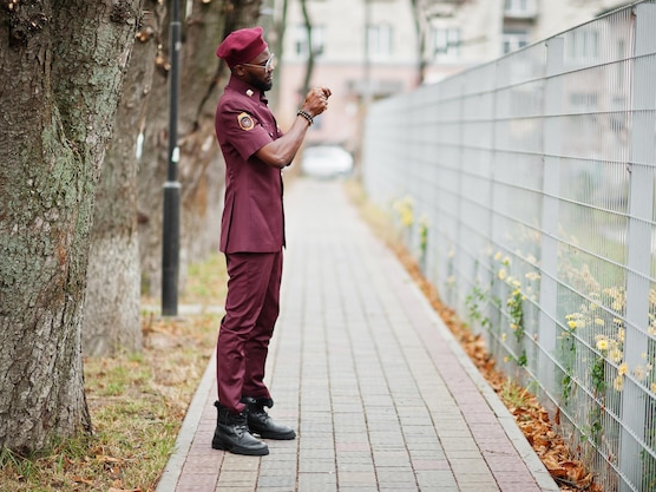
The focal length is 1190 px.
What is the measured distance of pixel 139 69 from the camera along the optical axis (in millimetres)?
8895

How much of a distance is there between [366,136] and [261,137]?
101ft

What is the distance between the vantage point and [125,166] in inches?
353

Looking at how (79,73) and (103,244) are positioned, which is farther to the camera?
(103,244)

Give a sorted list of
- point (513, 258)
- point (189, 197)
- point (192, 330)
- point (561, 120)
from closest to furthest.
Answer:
point (561, 120)
point (513, 258)
point (192, 330)
point (189, 197)

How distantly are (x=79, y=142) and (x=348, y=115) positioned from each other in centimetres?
5654

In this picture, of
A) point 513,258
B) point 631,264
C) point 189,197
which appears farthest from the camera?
point 189,197

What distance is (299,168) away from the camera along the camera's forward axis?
4605 cm

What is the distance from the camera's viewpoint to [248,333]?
601 centimetres

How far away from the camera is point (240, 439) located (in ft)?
19.9

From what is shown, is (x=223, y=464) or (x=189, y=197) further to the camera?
(x=189, y=197)

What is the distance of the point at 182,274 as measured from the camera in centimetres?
1254

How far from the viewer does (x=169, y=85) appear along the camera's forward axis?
11.0m

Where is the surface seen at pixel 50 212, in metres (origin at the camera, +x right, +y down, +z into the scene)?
(-1.31, -0.16, 5.60)

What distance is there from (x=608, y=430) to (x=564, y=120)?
203 centimetres

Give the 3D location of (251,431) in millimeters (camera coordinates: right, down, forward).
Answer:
(-411, 1001, 6428)

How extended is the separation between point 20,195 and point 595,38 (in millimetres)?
3106

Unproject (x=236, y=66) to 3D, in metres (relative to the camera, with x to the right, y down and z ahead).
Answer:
(-0.45, -0.89, 5.87)

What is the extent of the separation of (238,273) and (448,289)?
6.32 meters

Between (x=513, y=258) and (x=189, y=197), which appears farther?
(x=189, y=197)

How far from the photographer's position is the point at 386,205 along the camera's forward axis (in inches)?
919

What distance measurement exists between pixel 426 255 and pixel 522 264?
6.64 meters

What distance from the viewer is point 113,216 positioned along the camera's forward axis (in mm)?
8945
